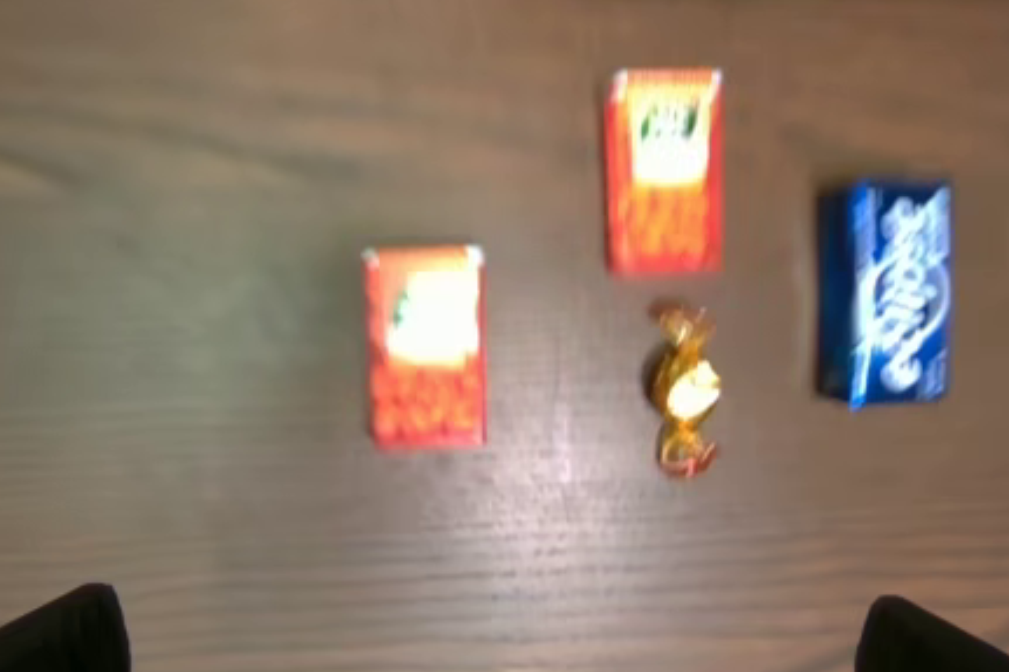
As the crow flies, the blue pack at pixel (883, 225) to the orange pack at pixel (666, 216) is 7.4 centimeters.
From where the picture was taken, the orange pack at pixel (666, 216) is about 26.6 centimeters away.
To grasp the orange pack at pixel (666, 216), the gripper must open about 4.2 centimeters.
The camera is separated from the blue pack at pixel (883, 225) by 25.9 centimeters.
